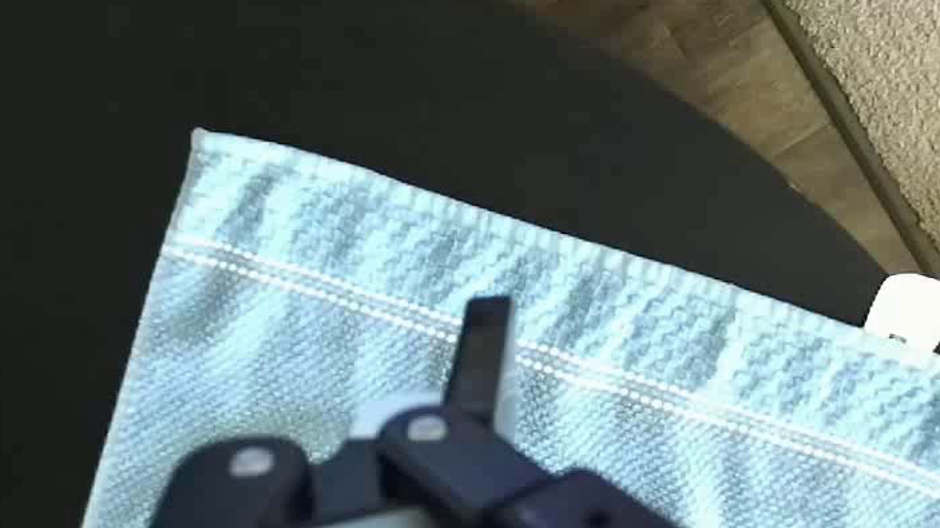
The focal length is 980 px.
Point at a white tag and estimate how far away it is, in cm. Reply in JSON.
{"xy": [912, 310], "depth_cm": 46.5}
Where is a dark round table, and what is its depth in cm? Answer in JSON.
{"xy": [14, 159], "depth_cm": 46.5}
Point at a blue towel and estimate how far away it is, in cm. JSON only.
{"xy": [281, 333], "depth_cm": 47.2}
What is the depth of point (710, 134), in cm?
45.5
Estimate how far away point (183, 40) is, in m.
0.453
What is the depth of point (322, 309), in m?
0.470
